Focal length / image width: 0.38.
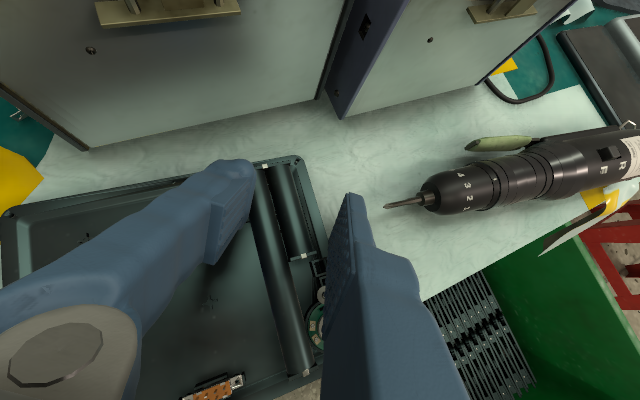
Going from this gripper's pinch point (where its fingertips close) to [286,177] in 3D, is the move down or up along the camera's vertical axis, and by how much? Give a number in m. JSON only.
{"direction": "up", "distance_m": 0.022}

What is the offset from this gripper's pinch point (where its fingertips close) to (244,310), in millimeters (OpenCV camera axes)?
(-47, 47, -12)

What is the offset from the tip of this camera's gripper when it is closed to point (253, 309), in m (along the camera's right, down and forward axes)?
(-0.043, 0.047, -0.011)

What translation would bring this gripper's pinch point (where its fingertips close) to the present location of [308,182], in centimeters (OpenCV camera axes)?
(-1.6, -2.0, 1.2)

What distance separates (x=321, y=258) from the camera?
5.50 inches

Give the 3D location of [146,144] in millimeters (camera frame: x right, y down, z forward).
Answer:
(-97, -31, 145)

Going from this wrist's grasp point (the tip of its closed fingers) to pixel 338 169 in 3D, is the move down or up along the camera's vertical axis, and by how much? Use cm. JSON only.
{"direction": "up", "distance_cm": 2.9}

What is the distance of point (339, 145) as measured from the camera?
172 millimetres

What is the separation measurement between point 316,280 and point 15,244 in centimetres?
14.0

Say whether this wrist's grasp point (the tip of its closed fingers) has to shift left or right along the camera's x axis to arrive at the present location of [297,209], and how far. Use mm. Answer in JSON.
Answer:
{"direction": "left", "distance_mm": 21}

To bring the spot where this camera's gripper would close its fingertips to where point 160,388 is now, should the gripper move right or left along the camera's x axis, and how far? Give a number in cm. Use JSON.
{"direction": "left", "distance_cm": 8.0}

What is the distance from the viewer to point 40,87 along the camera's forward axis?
0.094 m

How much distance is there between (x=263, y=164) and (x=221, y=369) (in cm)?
10.3

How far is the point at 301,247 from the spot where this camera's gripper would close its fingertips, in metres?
0.026

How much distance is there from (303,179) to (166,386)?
119 millimetres

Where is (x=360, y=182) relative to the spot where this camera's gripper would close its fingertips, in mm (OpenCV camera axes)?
(17, -20, 24)

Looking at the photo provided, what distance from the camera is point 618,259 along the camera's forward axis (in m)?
1.205

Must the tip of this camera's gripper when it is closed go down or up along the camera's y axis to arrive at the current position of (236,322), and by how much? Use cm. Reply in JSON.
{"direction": "down", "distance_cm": 5.2}

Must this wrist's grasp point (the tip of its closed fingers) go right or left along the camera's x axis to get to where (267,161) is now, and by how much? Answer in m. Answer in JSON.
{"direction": "left", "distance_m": 0.040}

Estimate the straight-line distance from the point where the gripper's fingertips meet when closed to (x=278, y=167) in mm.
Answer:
42
